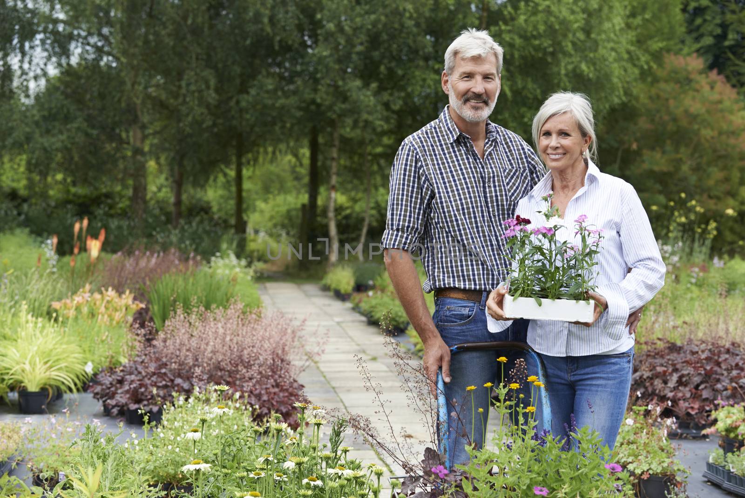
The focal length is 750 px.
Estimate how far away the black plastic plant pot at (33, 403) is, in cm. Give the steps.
Opposite edges: (18, 399), (48, 399)
Actual size ≈ 20.3 cm
Size in the image = 48 - 18 = 30 px
Depth = focal length * actual size / size in the image = 750 * 20.3 / 30 = 507.5 cm
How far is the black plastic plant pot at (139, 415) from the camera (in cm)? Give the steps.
Opposite edges: (125, 417), (162, 416)
Actual size ≈ 23.0 cm
Size in the image = sqrt((162 - 125)^2 + (417 - 416)^2) = 37 px
Depth = focal length * actual size / size in the image = 750 * 23.0 / 37 = 466.2 cm
